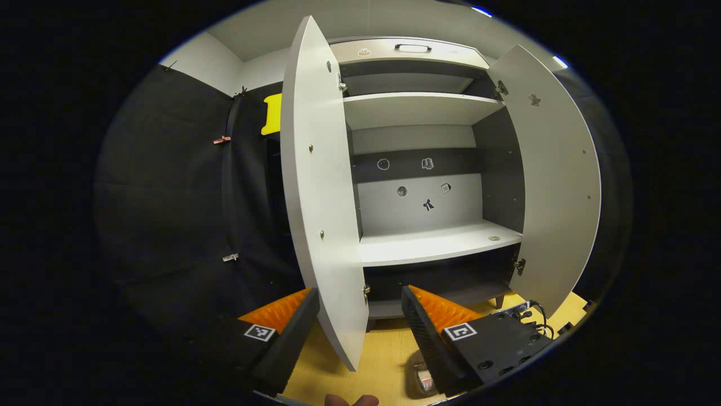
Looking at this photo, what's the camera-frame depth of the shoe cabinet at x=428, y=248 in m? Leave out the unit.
0.429
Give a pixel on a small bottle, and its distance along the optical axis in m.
not in view
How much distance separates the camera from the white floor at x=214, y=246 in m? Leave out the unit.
can't see any white floor
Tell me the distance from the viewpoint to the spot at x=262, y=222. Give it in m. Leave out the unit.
0.847
